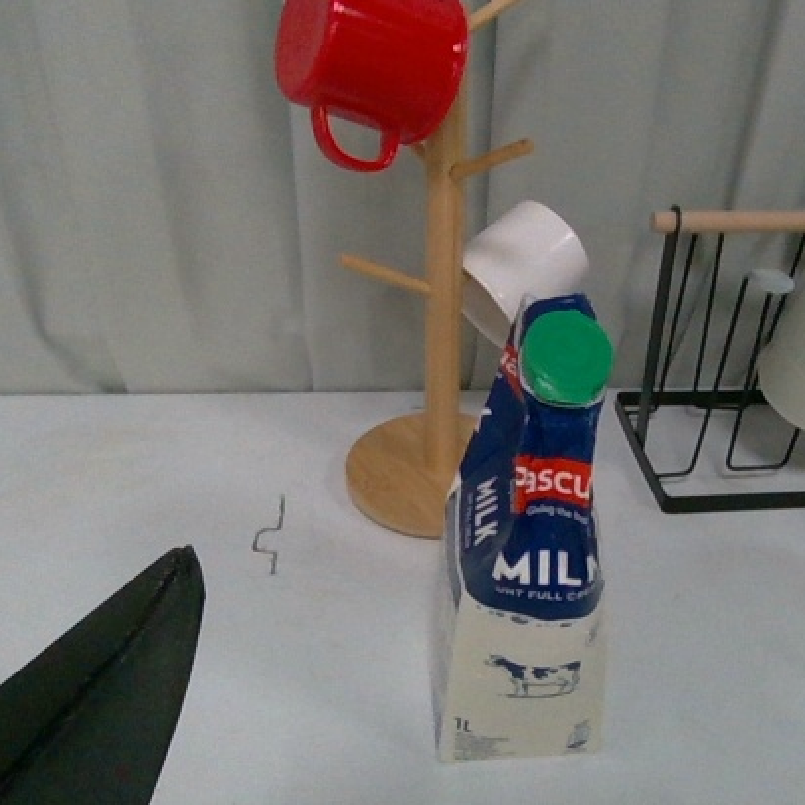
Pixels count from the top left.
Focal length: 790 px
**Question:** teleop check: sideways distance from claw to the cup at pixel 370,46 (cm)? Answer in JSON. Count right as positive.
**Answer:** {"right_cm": -3.9}

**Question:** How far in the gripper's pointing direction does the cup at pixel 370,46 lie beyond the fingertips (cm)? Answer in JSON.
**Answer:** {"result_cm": 29.9}

